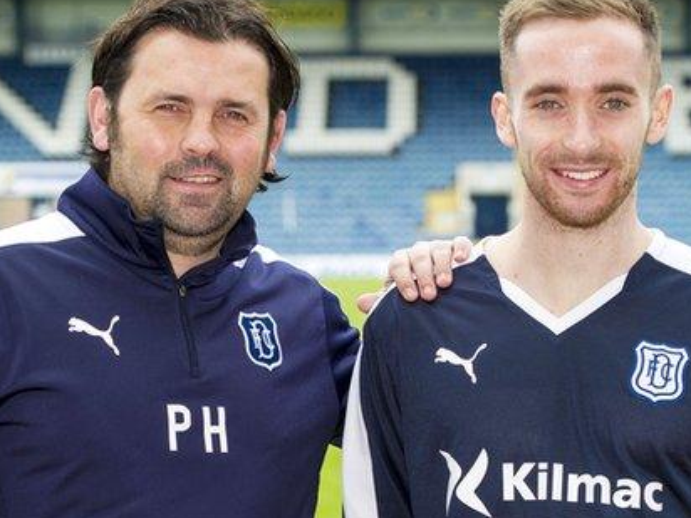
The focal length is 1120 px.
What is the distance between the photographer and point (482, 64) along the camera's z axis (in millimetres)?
29118

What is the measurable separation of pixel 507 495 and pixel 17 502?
1.04m

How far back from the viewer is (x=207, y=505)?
241 cm

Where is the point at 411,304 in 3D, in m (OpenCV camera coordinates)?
(0.15, 0.10, 2.51)

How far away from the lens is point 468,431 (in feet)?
7.75

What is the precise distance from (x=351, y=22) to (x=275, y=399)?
89.2 ft

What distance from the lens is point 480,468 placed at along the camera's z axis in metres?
2.33

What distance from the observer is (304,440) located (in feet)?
8.60

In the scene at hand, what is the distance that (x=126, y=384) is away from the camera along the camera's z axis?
8.02ft

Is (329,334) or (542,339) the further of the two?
(329,334)

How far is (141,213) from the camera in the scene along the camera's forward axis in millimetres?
2584

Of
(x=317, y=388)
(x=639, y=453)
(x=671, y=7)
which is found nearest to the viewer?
(x=639, y=453)

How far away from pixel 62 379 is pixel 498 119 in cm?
113

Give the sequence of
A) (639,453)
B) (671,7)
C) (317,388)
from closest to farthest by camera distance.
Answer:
(639,453)
(317,388)
(671,7)

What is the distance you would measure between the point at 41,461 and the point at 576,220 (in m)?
1.25

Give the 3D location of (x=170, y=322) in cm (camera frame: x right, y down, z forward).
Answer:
(-39, 14, 253)

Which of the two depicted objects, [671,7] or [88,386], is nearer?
[88,386]

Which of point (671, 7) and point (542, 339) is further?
point (671, 7)

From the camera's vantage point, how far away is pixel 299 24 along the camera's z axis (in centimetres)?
2943

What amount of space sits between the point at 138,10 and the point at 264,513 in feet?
3.87

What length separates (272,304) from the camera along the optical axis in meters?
2.76

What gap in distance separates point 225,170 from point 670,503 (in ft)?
3.93

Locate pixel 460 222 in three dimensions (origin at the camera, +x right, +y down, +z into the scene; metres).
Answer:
(2.60, -0.84, 25.31)
